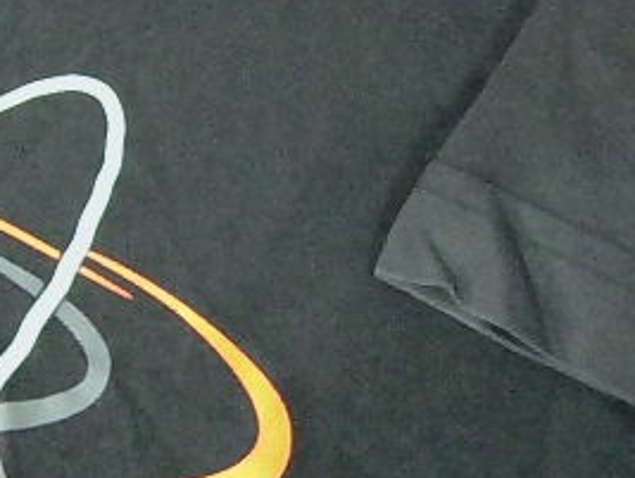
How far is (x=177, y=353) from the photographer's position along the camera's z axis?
0.226 metres

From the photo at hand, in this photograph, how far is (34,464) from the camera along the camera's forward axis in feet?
0.737

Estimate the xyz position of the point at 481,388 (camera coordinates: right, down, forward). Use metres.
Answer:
(0.031, 0.029, 0.215)

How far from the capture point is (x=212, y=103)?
0.771 feet

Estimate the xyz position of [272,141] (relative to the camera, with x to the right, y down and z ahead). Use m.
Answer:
(-0.010, -0.021, 0.232)

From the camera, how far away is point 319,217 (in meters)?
0.227

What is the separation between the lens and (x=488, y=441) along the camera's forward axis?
0.213 metres

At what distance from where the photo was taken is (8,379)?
0.229 m

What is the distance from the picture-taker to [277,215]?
22.8 centimetres

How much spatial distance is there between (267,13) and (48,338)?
0.277ft

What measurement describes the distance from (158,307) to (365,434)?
0.164 feet

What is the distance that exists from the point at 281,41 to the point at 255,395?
7.6cm

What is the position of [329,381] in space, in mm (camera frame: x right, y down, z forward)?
(2, 28, 220)

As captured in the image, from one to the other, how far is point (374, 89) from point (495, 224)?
39mm

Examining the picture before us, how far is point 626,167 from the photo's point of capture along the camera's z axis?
0.213 meters

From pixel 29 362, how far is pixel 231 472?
49 millimetres

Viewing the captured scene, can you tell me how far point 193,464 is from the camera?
0.221 metres
